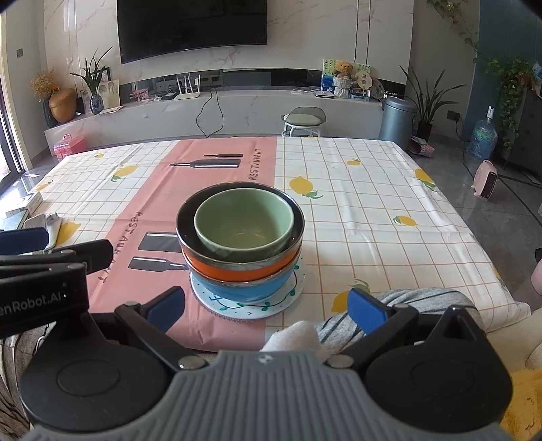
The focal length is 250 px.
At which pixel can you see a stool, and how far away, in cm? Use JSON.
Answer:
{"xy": [303, 120], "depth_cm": 150.0}

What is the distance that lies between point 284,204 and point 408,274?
22.9 centimetres

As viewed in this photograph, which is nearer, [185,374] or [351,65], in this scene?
[185,374]

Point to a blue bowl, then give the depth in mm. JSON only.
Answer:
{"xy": [244, 288], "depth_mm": 229}

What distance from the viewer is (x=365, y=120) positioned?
171.1 cm

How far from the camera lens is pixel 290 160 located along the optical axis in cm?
59.8

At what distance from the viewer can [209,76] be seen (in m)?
1.768

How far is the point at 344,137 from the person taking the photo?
1802 millimetres

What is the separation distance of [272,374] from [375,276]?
326 millimetres

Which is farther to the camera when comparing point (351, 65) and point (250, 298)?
point (351, 65)

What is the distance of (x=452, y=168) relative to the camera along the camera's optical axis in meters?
1.580

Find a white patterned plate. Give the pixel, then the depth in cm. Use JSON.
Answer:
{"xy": [261, 307], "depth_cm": 28.4}

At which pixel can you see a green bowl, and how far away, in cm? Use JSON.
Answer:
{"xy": [244, 222], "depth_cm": 28.2}

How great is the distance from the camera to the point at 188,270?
0.345m

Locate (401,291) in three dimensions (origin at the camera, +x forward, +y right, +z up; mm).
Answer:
(231, 139, -66)

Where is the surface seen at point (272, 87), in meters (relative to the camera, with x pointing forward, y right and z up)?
(1.833, 0.040, 1.142)

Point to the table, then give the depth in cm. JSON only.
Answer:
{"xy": [373, 203], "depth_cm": 47.2}

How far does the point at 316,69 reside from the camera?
5.615 ft

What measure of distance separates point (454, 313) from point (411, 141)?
2.022 m

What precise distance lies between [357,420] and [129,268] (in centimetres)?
38.3

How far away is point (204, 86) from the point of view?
180.0cm

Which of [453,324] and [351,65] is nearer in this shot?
[453,324]
